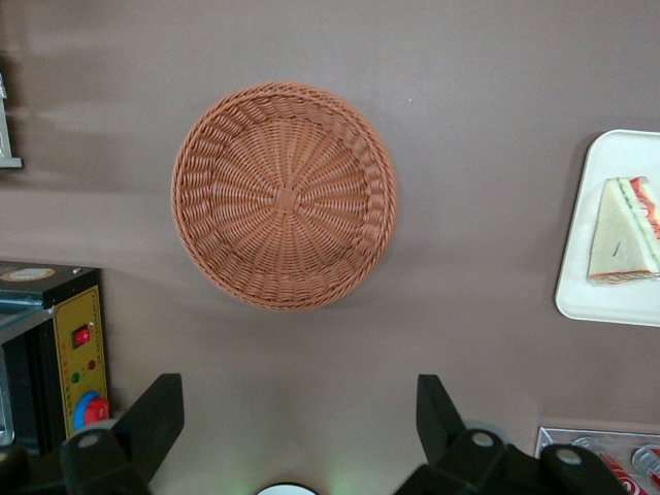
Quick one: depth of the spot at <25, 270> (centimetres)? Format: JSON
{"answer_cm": 55.8}
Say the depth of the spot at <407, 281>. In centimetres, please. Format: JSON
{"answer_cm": 58.6}
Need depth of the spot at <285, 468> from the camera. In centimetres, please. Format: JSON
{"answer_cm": 67.1}
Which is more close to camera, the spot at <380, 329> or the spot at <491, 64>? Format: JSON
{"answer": "spot at <491, 64>"}
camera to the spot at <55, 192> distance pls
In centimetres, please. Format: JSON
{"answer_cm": 57.9}
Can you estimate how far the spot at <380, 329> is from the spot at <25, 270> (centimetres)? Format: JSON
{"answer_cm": 51.4}
